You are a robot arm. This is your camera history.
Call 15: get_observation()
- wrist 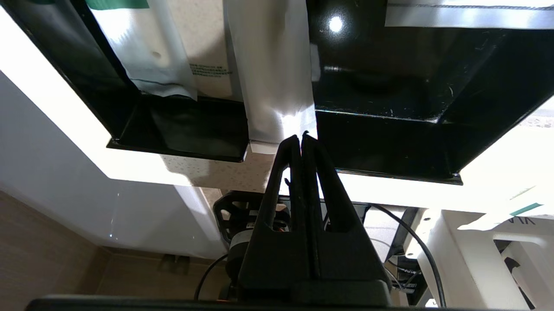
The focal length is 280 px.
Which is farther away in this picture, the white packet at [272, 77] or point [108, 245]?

Point [108, 245]

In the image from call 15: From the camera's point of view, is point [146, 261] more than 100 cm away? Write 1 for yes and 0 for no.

1

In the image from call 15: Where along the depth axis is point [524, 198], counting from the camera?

Roughly 24.2 cm

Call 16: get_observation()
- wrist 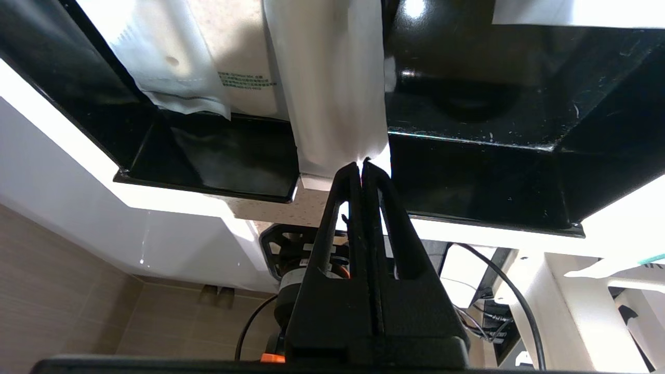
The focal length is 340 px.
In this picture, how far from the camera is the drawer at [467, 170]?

Roughly 15.6 cm

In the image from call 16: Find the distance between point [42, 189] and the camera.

Roughly 95.0 cm

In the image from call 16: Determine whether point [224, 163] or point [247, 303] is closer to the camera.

Point [224, 163]

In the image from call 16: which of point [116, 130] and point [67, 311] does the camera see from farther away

Point [67, 311]

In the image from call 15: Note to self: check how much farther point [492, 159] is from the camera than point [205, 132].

Roughly 5.0 cm

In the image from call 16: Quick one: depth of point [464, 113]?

Roughly 14.8 cm

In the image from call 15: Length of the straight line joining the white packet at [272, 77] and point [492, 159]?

Roughly 20.8 cm

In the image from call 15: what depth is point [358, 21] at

Roughly 13.3 cm

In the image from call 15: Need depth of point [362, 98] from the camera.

Roughly 17.0 cm

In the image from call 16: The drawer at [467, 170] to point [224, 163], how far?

Roughly 11.3 cm

